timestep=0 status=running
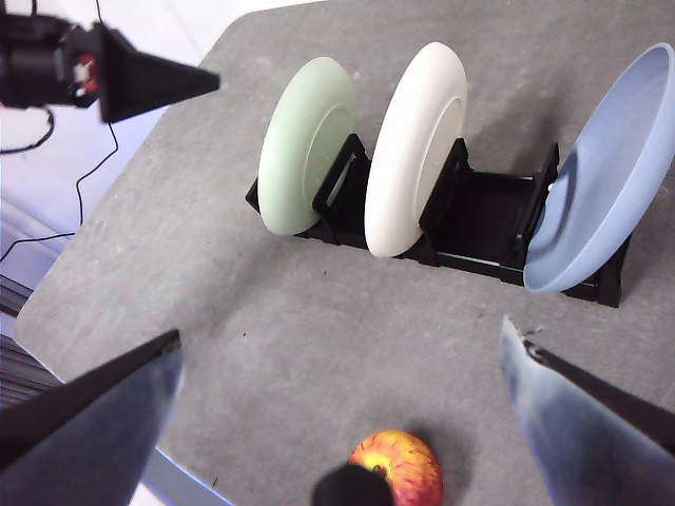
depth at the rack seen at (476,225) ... 50 cm.
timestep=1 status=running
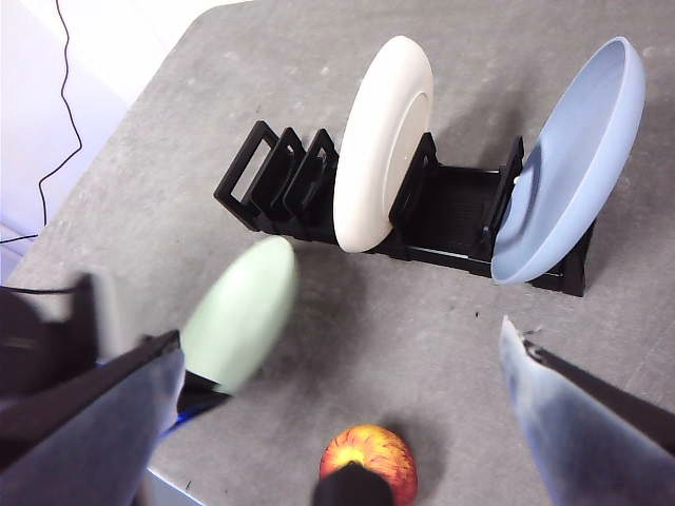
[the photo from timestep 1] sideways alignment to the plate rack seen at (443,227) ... Right by 10 cm.
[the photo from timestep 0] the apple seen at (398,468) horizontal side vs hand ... Right.
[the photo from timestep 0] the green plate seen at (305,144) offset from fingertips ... Left by 4 cm, up by 0 cm and forward by 35 cm.
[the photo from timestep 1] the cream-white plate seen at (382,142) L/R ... Right.
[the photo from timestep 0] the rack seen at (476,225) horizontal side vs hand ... Right.
